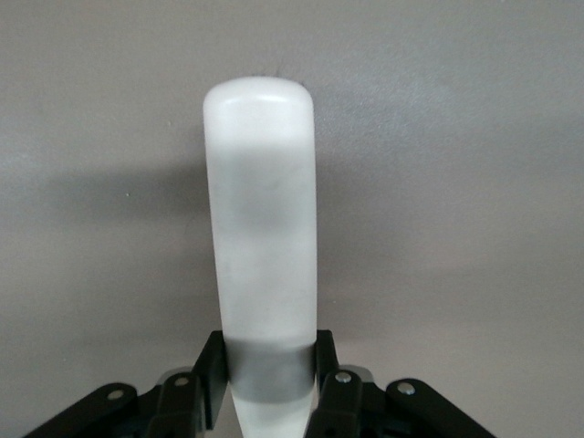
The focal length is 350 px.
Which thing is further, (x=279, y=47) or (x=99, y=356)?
(x=99, y=356)

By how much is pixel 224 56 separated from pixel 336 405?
0.508 ft

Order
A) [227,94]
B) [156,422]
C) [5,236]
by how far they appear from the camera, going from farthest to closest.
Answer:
[5,236], [227,94], [156,422]

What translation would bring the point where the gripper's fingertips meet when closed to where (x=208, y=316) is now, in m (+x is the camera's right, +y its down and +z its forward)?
(-0.037, -0.007, 0.031)

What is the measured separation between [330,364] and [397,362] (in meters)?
0.089

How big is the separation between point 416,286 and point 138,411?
14.3 centimetres

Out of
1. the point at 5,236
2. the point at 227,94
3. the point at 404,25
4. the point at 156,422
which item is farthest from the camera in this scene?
the point at 5,236

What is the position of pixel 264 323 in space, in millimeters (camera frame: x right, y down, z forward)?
(-11, 38, 131)

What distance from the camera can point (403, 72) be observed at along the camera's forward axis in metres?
0.169

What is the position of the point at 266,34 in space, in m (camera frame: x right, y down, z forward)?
(-0.013, -0.088, 0.166)

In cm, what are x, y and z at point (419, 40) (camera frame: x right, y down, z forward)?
(5.9, -8.6, 16.7)

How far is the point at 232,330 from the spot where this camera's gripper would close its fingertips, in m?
0.034

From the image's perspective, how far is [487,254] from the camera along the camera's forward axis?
0.187 m

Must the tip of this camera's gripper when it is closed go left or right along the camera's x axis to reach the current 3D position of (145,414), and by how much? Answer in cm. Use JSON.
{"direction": "left", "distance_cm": 3.4}

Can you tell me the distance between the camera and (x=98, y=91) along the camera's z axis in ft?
0.563

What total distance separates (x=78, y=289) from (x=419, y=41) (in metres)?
0.218

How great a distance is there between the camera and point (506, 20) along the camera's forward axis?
165 millimetres

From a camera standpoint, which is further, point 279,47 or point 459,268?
point 459,268

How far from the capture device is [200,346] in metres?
0.198

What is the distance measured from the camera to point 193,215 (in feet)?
0.602

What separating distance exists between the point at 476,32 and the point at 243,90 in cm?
12.4

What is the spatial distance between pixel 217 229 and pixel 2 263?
5.61 inches

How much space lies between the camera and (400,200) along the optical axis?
18.2 centimetres

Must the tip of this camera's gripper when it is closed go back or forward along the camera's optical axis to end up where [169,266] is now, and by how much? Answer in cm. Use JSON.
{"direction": "forward", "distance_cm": 2.5}

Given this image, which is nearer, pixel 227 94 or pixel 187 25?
pixel 227 94

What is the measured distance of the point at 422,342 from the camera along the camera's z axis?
7.77 inches

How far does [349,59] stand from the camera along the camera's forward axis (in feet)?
0.552
